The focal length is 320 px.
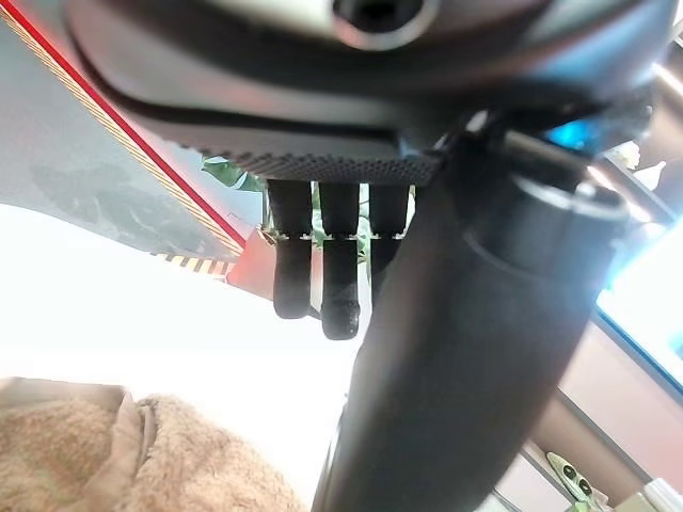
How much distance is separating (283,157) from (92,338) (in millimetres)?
221

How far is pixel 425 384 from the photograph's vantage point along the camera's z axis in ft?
0.215

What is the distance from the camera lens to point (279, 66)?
4.8 cm

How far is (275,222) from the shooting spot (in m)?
0.125

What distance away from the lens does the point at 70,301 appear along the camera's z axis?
201 mm

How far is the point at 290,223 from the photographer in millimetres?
123

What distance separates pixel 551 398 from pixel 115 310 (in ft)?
0.839

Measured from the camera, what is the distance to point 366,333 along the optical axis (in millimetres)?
75

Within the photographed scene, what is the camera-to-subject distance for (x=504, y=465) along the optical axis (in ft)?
0.223

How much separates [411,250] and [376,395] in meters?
0.033

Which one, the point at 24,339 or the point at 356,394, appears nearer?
the point at 356,394

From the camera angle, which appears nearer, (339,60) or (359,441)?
(339,60)

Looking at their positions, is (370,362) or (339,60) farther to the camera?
(370,362)

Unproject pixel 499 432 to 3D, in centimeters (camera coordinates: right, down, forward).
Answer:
(2.9, 3.3, 6.5)

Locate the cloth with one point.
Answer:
(138, 458)

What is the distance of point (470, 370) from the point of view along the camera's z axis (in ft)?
0.205

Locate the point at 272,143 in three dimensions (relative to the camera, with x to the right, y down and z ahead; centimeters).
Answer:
(-1.6, -2.4, 6.1)

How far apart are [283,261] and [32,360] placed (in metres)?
0.166
